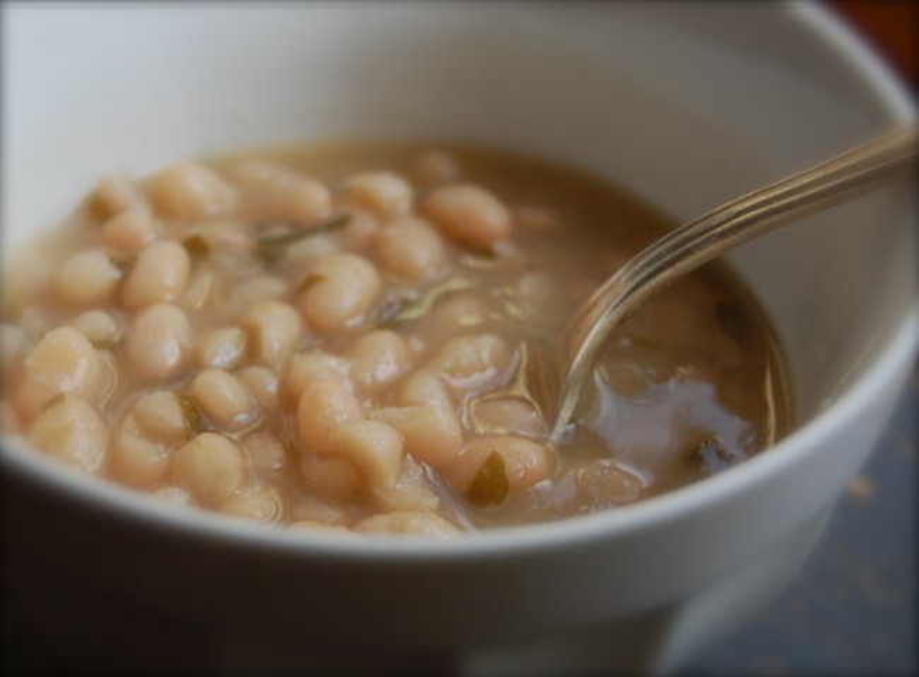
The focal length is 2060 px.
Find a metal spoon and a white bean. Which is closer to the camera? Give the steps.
Metal spoon: pixel (711, 245), depth ≈ 28.3 cm
White bean: pixel (407, 525), depth ≈ 25.6 cm
Comparison: 25.6 < 28.3
Closer to the camera: white bean
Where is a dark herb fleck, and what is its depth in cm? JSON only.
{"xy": [489, 482], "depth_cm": 27.2}
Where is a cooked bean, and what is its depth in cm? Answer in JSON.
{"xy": [512, 454], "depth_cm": 27.4}
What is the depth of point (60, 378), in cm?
28.0
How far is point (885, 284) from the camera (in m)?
0.273
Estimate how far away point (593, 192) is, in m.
0.338
